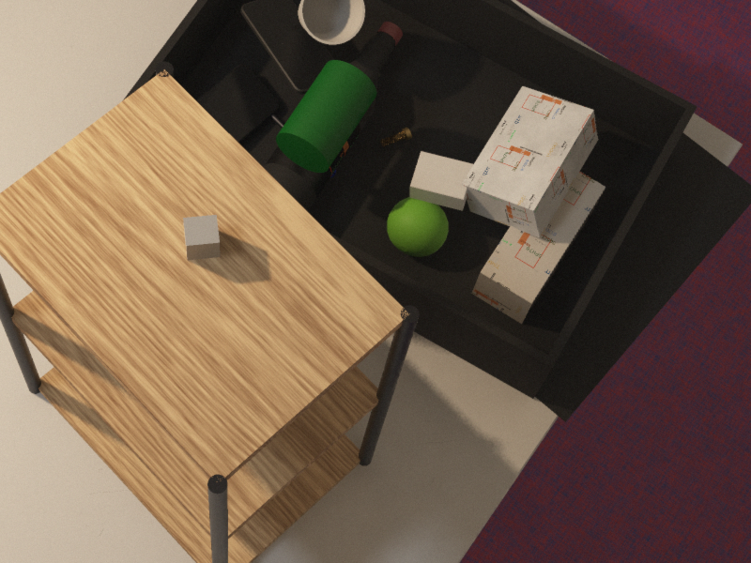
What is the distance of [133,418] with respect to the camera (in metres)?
1.51

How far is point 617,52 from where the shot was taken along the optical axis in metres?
2.96

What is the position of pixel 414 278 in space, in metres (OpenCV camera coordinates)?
(0.049, -0.004, 1.866)

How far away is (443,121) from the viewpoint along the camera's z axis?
6.405 feet

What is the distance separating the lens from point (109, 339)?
1292 millimetres

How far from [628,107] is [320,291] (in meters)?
0.74

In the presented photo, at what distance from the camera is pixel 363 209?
189.5cm

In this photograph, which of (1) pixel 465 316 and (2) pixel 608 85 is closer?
(1) pixel 465 316

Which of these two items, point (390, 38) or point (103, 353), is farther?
point (390, 38)

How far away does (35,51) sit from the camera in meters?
1.94

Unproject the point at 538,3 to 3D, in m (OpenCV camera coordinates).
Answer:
(0.325, -0.555, 2.982)

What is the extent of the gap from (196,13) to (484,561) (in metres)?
1.15

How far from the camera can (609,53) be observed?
2954 mm

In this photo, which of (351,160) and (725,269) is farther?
(725,269)

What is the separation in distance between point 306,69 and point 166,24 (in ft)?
0.78

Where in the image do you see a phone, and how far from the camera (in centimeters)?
(287, 41), 187.2 centimeters

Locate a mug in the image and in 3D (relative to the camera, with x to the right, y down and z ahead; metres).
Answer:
[327,116], at (-0.056, -0.191, 1.735)

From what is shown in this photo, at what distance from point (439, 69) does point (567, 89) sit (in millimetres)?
170

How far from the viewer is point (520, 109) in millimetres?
1838
